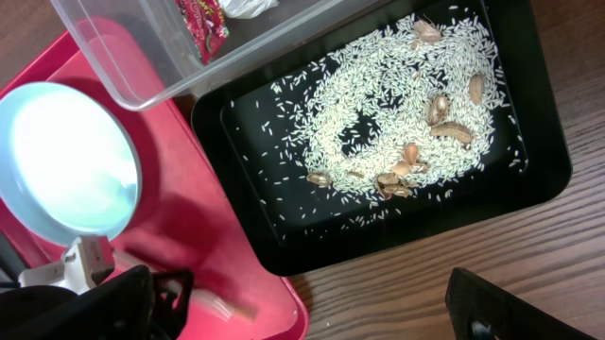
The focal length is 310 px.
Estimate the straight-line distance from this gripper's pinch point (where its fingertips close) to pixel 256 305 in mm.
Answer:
296

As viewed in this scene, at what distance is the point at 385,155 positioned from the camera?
0.934 feet

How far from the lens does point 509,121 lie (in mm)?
260

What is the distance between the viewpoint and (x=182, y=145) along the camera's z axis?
1.052 ft

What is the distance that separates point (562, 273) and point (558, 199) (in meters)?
0.076

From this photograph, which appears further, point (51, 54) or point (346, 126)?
point (51, 54)

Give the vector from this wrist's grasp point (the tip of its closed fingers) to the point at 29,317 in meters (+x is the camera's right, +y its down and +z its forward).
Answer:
(-0.155, 0.050, 0.080)

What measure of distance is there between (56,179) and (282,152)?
0.275 metres

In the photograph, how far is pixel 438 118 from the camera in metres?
0.268

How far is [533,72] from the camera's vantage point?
0.225 meters

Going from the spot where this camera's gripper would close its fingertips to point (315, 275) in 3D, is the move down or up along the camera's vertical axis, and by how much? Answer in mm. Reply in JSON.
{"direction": "down", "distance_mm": 82}

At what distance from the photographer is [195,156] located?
0.322 m

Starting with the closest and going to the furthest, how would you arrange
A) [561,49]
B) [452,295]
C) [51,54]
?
[452,295], [561,49], [51,54]

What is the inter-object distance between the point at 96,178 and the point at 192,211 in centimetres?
11.7

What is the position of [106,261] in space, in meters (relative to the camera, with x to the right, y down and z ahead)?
(-0.177, 0.084, 0.279)

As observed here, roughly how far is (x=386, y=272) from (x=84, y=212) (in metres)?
0.352

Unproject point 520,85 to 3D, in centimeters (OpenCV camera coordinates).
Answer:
(17.5, -6.7, 24.1)

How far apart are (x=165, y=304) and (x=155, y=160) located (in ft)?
0.483

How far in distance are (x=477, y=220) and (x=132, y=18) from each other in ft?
1.147

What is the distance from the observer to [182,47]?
11.32 inches

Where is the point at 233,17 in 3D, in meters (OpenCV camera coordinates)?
(-0.054, -0.126, 0.252)

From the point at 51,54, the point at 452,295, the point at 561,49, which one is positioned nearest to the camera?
the point at 452,295

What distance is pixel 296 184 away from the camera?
309 millimetres

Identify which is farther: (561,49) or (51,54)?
(51,54)

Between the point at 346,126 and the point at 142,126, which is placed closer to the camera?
the point at 346,126

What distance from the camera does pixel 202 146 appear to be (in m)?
0.277

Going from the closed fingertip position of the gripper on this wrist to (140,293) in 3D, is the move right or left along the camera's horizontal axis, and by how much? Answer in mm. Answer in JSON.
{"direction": "left", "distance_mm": 46}
